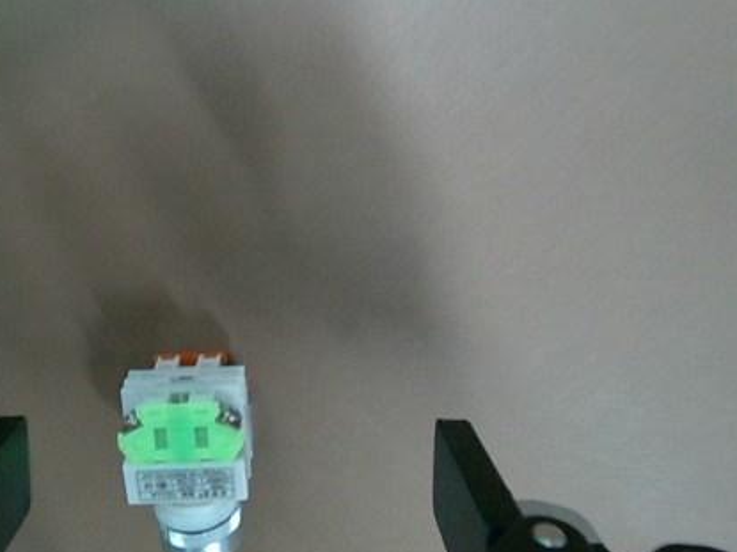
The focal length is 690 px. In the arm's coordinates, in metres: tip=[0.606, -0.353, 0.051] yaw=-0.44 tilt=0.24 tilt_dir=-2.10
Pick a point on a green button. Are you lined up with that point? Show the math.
Green button: pixel (180, 449)
Going straight down, the gripper lands at: (248, 306)
Gap right in the image: about -0.019 m
Gap up in the image: about -0.025 m
Image right, in the arm's axes = (cos(yaw), sin(yaw)) = (cos(-0.44), sin(-0.44)) = (0.905, -0.426)
Image up, in the arm's axes = (-sin(yaw), cos(yaw)) = (0.426, 0.905)
Move = gap right * image right + gap up * image up = -0.019 * (0.905, -0.426) + (-0.025) * (0.426, 0.905) = (-0.028, -0.015) m
New position = tip + move = (0.606, -0.353) + (-0.028, -0.015) = (0.578, -0.368) m
Distance to move = sqrt((-0.028)^2 + (-0.015)^2) = 0.032 m
Lined up (within 0.02 m)? 0.032 >= 0.02, so no
